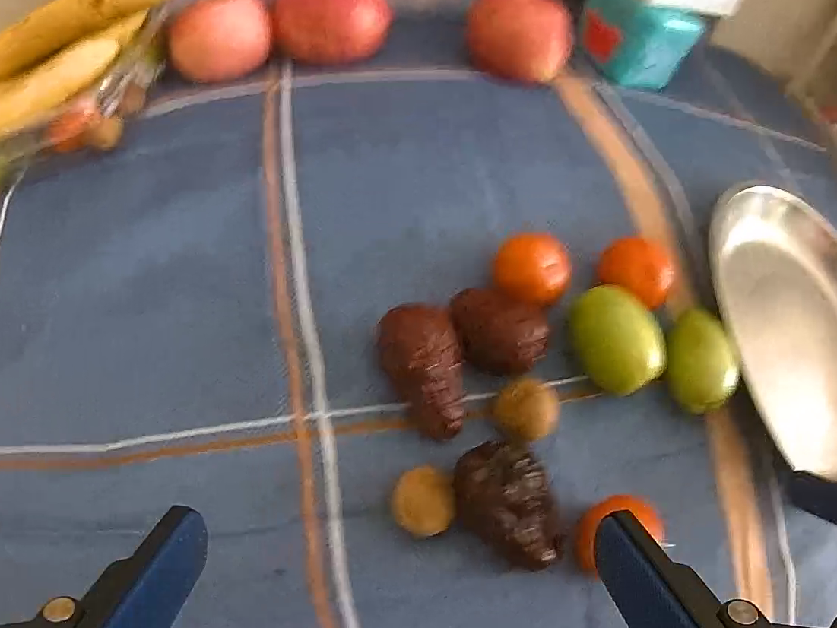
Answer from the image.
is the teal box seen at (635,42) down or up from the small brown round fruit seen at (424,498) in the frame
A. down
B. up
B
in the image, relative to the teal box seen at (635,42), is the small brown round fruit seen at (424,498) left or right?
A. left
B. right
A
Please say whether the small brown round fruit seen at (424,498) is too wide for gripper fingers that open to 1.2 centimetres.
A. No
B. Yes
B
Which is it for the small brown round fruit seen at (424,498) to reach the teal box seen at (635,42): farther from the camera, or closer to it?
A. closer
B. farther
B
